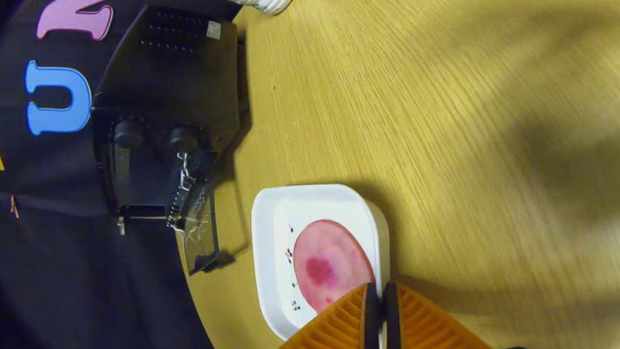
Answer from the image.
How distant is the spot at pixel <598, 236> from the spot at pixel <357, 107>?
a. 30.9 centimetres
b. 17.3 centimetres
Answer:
b. 17.3 centimetres
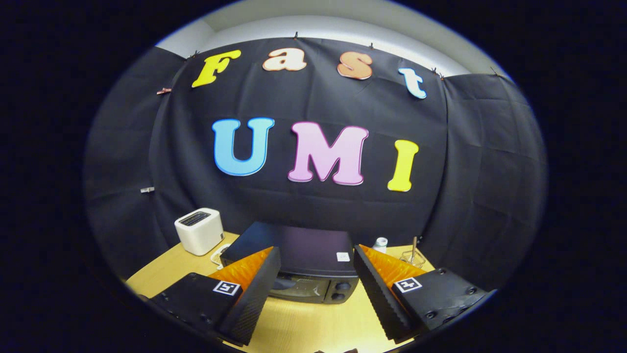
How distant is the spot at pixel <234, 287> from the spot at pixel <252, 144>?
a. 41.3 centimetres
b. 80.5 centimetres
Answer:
b. 80.5 centimetres
